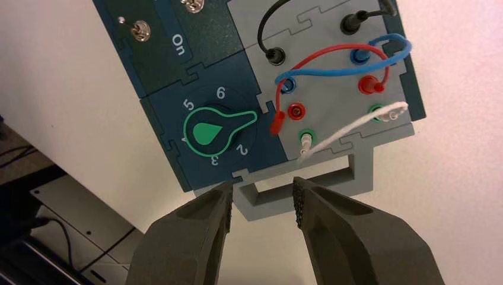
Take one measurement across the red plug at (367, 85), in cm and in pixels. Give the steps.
True size ≈ 1.7 cm
Edges: (358, 85), (382, 85)
Size in pixels = 382 - 358 = 24 px
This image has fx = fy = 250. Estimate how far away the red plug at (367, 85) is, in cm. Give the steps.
Depth = focal length * true size / size in pixels = 250 * 1.7 / 24 = 17.7 cm
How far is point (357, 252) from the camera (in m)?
0.073
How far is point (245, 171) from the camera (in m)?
0.230
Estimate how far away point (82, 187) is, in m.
0.620
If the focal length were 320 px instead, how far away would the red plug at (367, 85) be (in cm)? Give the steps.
Depth = focal length * true size / size in pixels = 320 * 1.7 / 24 = 22.7 cm
